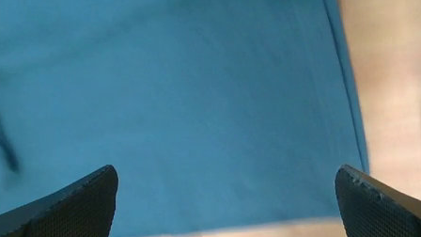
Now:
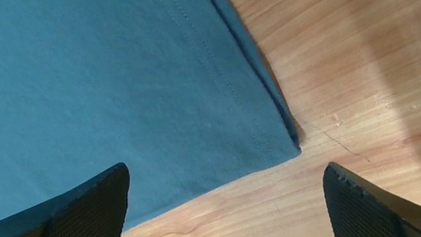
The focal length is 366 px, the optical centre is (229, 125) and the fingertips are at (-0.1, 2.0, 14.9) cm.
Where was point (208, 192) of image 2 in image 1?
[291, 222]
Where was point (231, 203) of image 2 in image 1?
out of view
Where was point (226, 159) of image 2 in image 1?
[315, 205]
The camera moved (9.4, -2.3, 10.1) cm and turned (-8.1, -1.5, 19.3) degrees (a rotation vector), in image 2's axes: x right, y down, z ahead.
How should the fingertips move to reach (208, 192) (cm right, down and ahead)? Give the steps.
In image 1: (291, 222)
Lens distortion: small
Without the rotation = (291, 222) rotated by (8.1, 1.5, -19.3) degrees = (319, 143)
Disparity in x = 319 - 208 = 111 px
Pixels from centre = 319 - 229 = 90 px
Depth = (focal length * move right - pixels from centre * move ahead) / disparity = (366 * 9.4 - 90 * 10.1) / 111 = (3440.4 - 909) / 111 = 2531.4 / 111 = 22.8 cm
Right of the camera = (x - centre x) * depth / focal length = (208 - 229) * 22.8 / 366 = -1.3 cm
Down from the camera = (y - centre y) * depth / focal length = (192 - 125) * 22.8 / 366 = 4.2 cm
From the fingertips = (right, down, depth) - fingertips = (-1.3, 4.2, 22.8) - (-0.1, 2.0, 14.9) = (-1.2, 2.2, 7.9) cm
Between the fingers? no
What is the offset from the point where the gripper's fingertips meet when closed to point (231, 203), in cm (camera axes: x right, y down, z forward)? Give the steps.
In image 1: out of view, so can't triangulate
Estimated depth ~ 22.8 cm
Right of the camera = (x - centre x) * depth / focal length = (231 - 229) * 22.8 / 366 = 0.1 cm
Down from the camera = (y - centre y) * depth / focal length = (203 - 125) * 22.8 / 366 = 4.9 cm
From the fingertips = (right, down, depth) - fingertips = (0.1, 4.9, 22.8) - (-0.1, 2.0, 14.9) = (0.2, 2.9, 7.9) cm
Between the fingers? no
